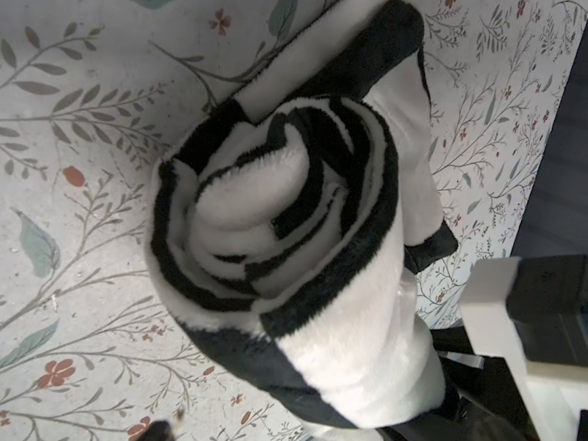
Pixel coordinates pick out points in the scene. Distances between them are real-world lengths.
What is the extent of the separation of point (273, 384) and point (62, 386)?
0.131m

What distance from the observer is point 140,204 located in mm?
192

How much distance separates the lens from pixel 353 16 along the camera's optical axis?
0.707 feet

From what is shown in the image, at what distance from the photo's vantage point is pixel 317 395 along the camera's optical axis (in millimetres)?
137

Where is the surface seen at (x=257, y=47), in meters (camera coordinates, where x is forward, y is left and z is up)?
(0.199, 0.018, 0.083)

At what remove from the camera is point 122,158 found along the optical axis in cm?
17.9

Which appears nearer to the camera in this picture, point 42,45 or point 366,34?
point 42,45

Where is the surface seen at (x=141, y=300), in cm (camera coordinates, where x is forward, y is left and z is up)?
(21.2, 8.0, -4.0)

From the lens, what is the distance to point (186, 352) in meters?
0.244

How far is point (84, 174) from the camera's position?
0.564 feet

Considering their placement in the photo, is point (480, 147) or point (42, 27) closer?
point (42, 27)

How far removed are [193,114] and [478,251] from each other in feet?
1.446

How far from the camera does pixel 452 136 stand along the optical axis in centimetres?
35.5

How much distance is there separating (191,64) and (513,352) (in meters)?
0.183

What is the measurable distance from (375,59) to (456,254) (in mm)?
320

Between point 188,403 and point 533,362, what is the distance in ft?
0.680

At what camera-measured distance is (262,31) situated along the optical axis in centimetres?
19.8

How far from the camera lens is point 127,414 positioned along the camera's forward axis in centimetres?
23.2

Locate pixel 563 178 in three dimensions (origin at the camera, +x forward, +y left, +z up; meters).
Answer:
(0.568, -0.416, 0.060)

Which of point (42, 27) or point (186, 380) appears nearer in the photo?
point (42, 27)

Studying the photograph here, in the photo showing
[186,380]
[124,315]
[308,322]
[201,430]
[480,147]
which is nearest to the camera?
[308,322]

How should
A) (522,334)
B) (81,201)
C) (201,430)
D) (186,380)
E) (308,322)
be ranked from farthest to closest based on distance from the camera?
1. (201,430)
2. (186,380)
3. (81,201)
4. (522,334)
5. (308,322)

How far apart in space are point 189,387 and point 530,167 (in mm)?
505
